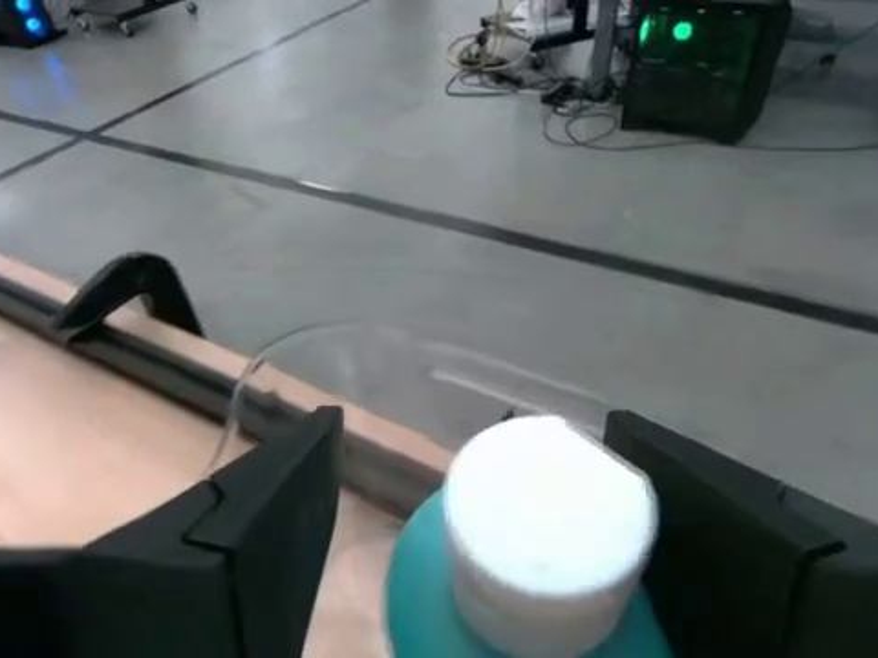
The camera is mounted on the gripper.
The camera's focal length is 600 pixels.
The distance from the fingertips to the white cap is 0.038 m.
